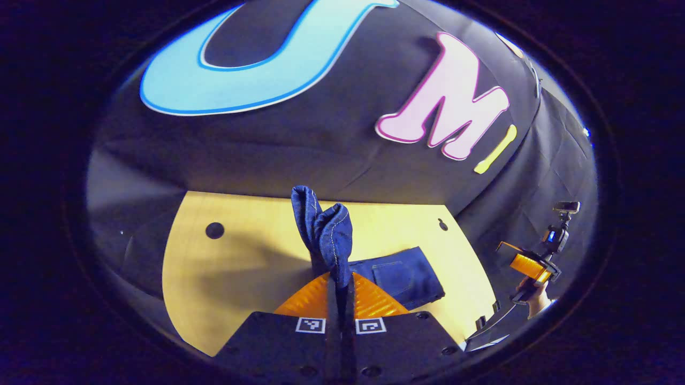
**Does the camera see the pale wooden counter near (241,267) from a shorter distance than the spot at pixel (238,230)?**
yes

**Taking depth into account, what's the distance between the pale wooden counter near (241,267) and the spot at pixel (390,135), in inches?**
18.4 inches

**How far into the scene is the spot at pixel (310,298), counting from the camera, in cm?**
8.9 centimeters

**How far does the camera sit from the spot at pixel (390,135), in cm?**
28.1 centimeters

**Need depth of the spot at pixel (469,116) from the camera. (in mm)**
248 millimeters

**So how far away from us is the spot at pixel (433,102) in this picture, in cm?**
22.0 centimeters

